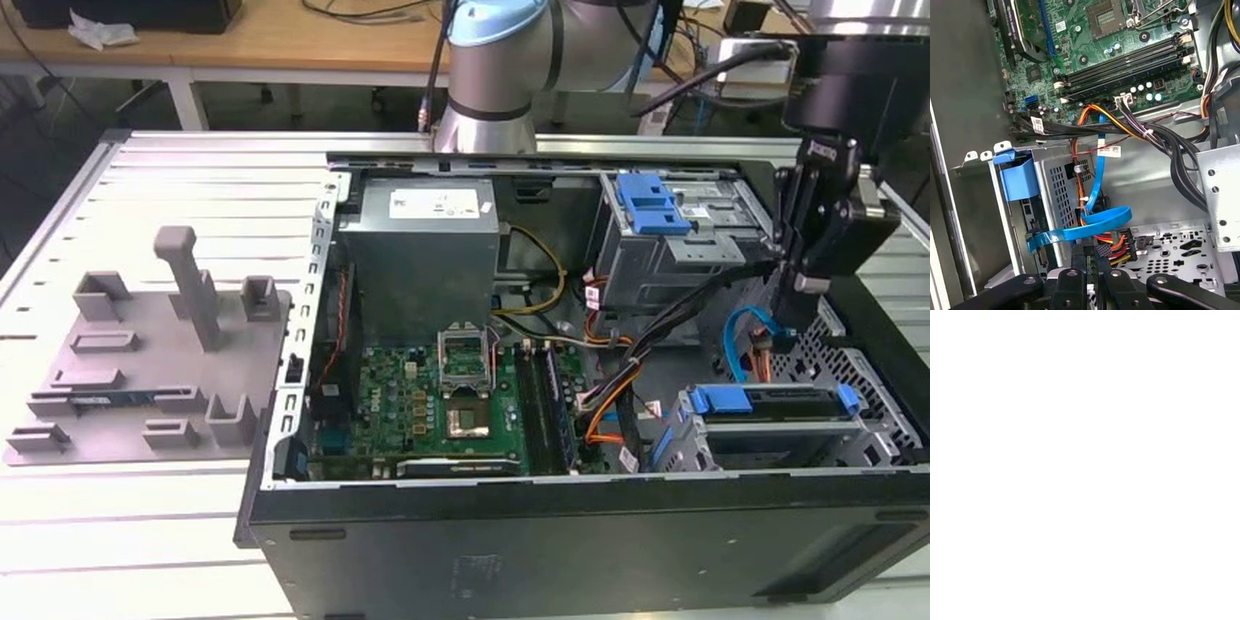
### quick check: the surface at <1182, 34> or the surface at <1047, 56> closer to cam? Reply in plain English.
Comparing the surface at <1182, 34> with the surface at <1047, 56>, the nearer to the camera is the surface at <1182, 34>.

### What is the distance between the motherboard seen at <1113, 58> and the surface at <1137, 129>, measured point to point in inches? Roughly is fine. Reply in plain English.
Taking depth into account, the motherboard seen at <1113, 58> and the surface at <1137, 129> are 4 inches apart.

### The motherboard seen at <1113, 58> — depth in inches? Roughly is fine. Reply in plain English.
The camera sees the motherboard seen at <1113, 58> at a depth of 12 inches.

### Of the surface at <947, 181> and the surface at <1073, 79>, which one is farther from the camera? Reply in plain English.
Comparing how far the surface at <1073, 79> and the surface at <947, 181> are from the camera, the farther is the surface at <1073, 79>.

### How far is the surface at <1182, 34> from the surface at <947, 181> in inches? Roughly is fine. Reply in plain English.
The Euclidean distance from the surface at <1182, 34> to the surface at <947, 181> measures 11 inches.

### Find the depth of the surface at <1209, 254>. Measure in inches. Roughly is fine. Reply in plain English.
From the lens, the surface at <1209, 254> is about 9 inches away.

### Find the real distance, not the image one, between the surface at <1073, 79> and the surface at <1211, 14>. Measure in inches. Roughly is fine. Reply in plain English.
The distance from the surface at <1073, 79> to the surface at <1211, 14> is 6 inches.

